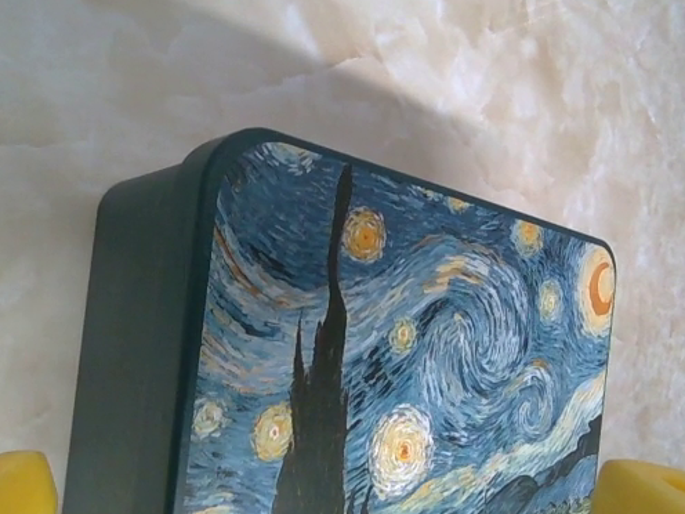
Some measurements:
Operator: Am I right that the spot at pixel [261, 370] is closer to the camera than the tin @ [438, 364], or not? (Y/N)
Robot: Y.
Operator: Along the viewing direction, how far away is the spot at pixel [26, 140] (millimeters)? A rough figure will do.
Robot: 145
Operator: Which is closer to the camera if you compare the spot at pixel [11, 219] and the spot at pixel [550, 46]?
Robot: spot at pixel [11, 219]
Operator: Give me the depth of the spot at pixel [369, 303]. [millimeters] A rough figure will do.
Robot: 125
